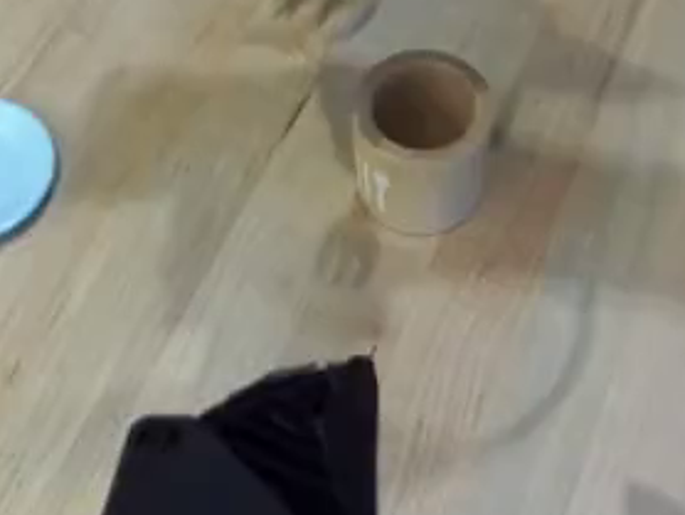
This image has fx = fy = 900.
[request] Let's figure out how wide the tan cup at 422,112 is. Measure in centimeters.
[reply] 5.3 cm.
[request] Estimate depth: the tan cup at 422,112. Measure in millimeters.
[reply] 390 mm.
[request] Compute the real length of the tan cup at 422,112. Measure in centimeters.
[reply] 7.6 cm.
